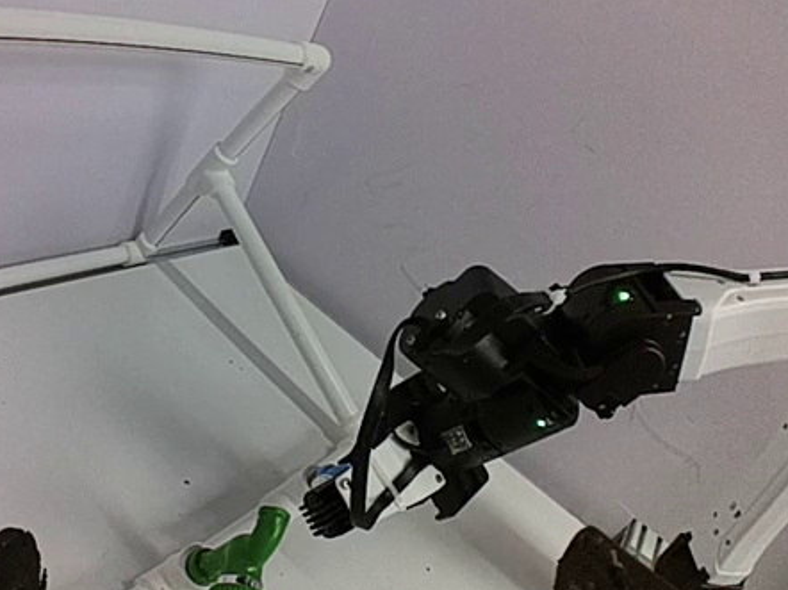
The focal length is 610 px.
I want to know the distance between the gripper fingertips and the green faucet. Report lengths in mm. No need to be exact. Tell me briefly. 296 millimeters.
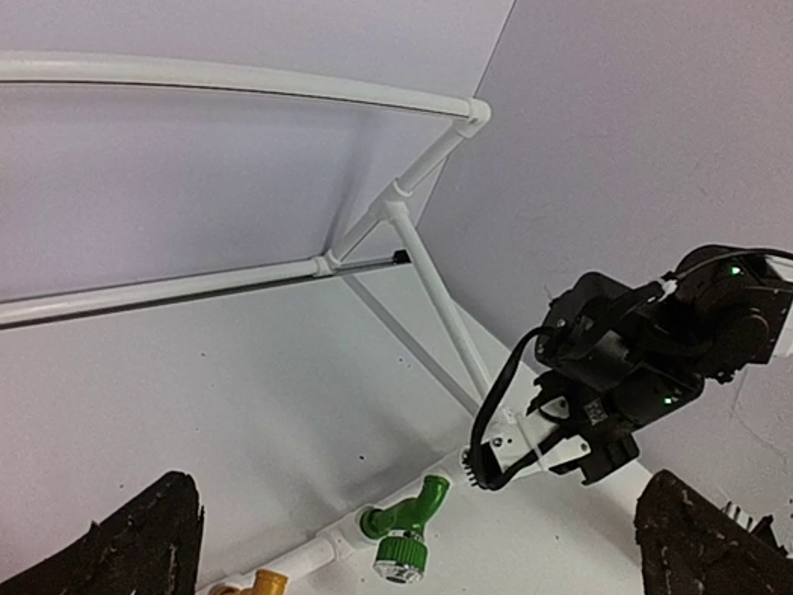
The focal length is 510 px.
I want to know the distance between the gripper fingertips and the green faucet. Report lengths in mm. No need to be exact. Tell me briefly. 309 millimeters.
